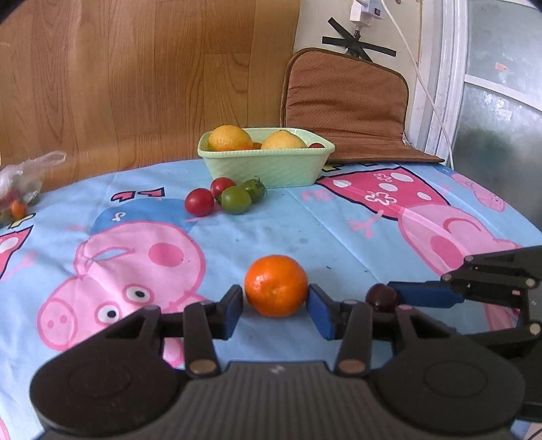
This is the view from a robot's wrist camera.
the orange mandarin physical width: 38mm
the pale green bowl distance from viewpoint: 271mm
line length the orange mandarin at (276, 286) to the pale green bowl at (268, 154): 177mm
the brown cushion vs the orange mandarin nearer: the orange mandarin
